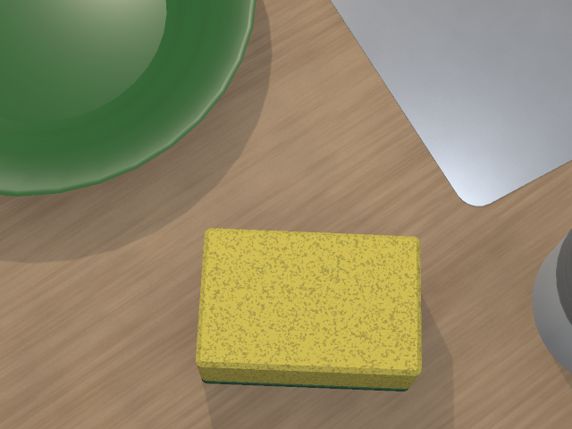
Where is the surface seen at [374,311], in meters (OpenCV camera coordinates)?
(0.037, 0.040, 0.409)

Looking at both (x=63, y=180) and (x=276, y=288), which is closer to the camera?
(x=276, y=288)

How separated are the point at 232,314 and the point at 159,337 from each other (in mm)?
52

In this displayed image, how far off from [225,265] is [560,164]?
0.17 m

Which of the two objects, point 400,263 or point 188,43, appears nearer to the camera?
point 400,263

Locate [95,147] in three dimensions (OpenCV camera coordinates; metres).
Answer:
(-0.089, -0.031, 0.460)

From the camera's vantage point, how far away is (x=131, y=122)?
46.7 cm

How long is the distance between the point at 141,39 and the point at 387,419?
219 mm

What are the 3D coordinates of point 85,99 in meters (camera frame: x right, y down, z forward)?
(-0.097, -0.056, 0.479)

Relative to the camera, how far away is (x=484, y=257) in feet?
1.51

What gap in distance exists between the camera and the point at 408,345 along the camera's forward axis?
1.327 ft

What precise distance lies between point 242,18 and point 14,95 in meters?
0.12

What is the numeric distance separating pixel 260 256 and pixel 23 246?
0.12m

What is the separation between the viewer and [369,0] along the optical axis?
50.5 centimetres

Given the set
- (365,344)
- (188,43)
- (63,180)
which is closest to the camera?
(365,344)

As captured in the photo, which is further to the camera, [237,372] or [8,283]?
[8,283]

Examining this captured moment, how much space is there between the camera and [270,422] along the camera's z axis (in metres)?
0.43

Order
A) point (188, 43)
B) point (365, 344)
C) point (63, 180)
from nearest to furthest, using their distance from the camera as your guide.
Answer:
point (365, 344)
point (63, 180)
point (188, 43)

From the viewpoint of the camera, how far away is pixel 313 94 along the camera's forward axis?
1.598 ft

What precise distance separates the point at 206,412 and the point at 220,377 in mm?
21

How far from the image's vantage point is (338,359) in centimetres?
40.2

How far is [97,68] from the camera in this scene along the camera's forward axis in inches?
19.10

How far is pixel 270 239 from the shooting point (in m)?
0.42
